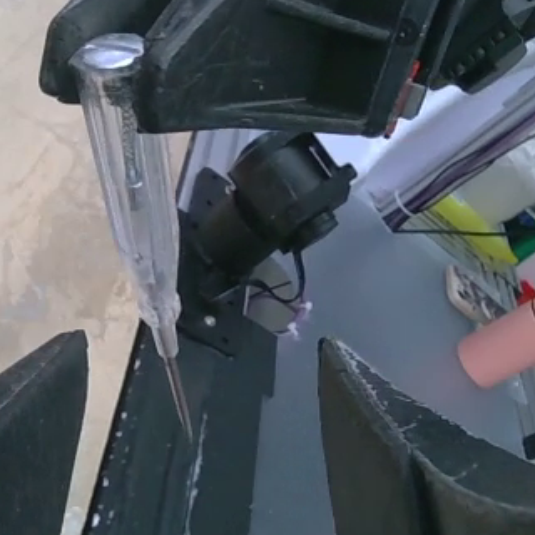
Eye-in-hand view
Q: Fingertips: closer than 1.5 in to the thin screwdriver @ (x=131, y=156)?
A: No.
